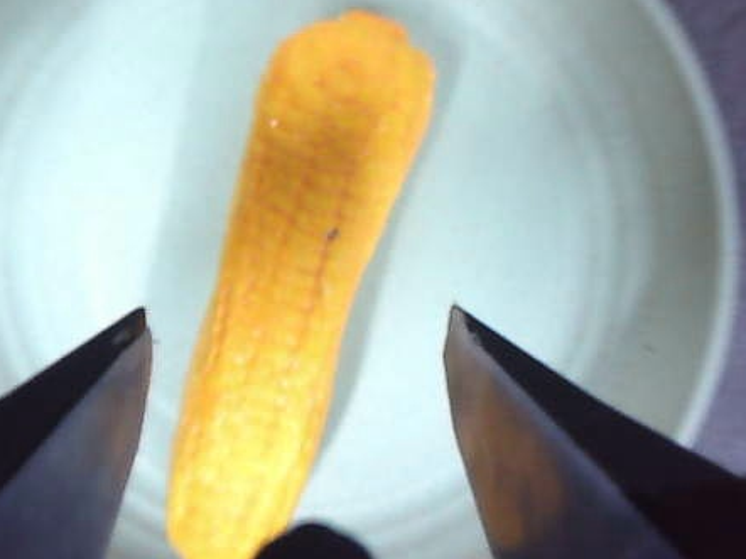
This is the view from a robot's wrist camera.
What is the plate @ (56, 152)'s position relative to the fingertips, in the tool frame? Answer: left: 6.3 centimetres, then up: 0.8 centimetres, then forward: 7.2 centimetres
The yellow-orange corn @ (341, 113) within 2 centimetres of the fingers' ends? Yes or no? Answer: no
